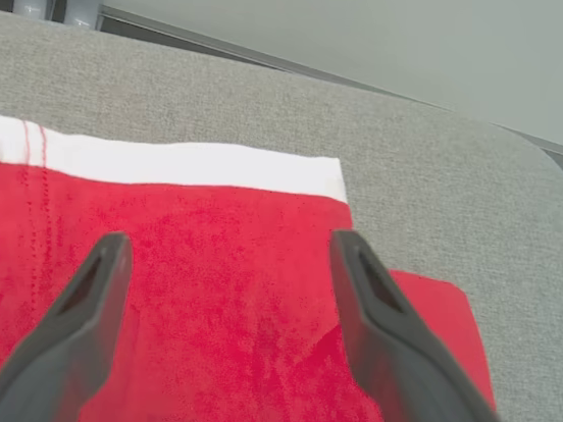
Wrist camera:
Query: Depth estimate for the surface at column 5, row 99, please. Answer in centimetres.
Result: 24.6 cm.
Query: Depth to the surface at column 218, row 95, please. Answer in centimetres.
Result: 28.5 cm.
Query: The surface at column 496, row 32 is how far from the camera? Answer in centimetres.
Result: 63.9 cm.
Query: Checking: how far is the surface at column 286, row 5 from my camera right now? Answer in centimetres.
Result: 61.2 cm.
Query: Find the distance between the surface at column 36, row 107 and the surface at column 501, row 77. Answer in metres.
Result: 0.611 m.
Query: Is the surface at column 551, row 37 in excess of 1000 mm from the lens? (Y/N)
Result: N.
